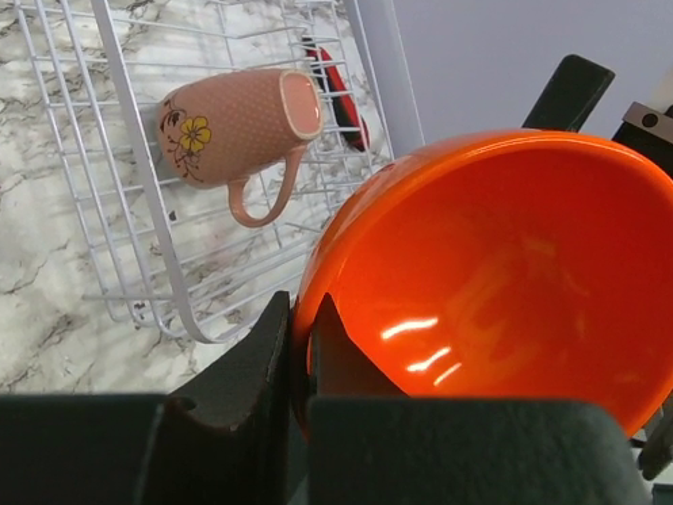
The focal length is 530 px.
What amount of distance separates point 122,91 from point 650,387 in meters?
0.254

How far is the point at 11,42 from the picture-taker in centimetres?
32.6

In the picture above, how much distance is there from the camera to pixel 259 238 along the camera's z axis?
0.512 m

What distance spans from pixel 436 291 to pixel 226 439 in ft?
0.473

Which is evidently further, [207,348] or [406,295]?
[207,348]

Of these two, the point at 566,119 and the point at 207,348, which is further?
the point at 207,348

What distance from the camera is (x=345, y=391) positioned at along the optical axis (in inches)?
3.19

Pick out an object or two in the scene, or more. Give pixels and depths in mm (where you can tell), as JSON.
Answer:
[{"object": "rack", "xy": [94, 27]}, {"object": "bowl", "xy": [513, 271], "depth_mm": 179}, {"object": "pinkish-tan mug", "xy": [236, 125], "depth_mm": 354}]

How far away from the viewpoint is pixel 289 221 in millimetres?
558

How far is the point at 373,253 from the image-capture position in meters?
0.170

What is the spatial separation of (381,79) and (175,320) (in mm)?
522

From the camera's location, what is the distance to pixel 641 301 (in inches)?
6.10

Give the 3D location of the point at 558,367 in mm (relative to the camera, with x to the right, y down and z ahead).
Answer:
(73, 38, 175)

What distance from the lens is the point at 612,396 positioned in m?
0.161

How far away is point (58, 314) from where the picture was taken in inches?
13.06

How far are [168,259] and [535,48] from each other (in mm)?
605

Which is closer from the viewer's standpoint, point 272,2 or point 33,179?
point 33,179

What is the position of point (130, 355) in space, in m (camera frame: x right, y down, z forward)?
(-0.146, 0.073, 0.373)
